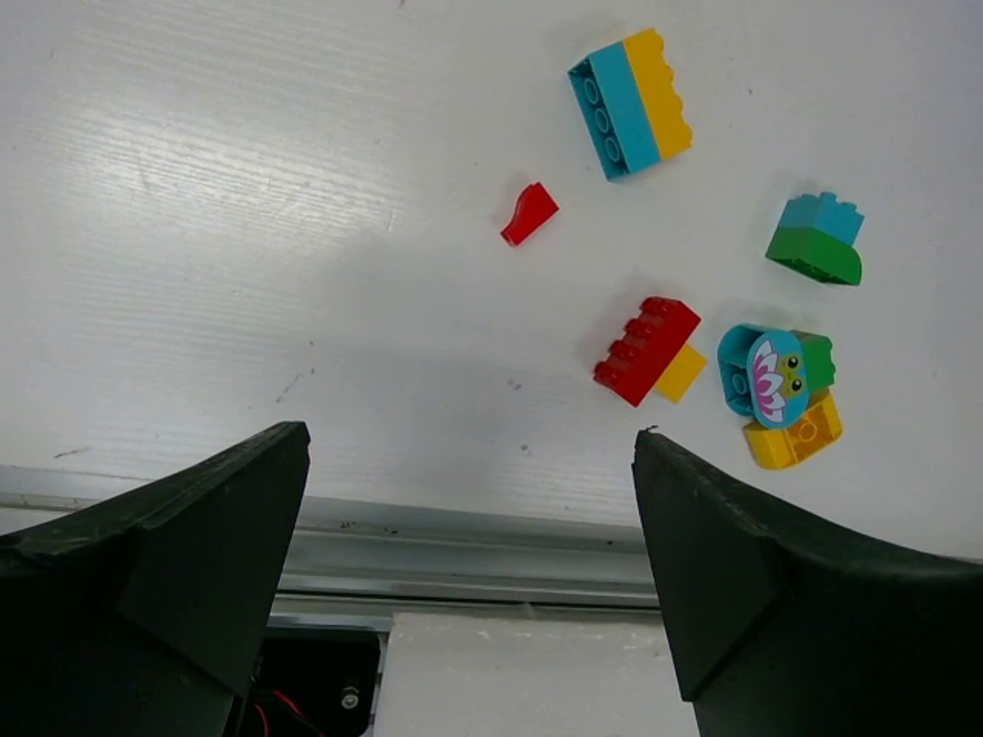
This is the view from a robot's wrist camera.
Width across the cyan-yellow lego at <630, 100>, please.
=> 49 millimeters
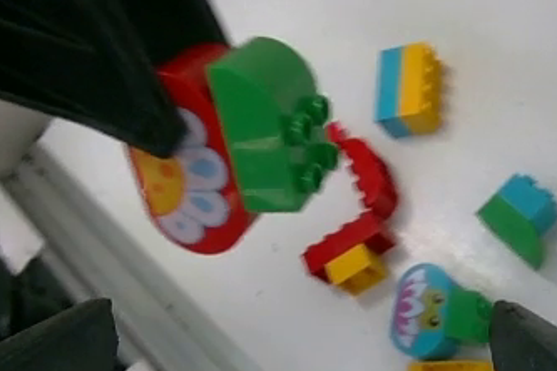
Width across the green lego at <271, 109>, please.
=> 33 millimeters
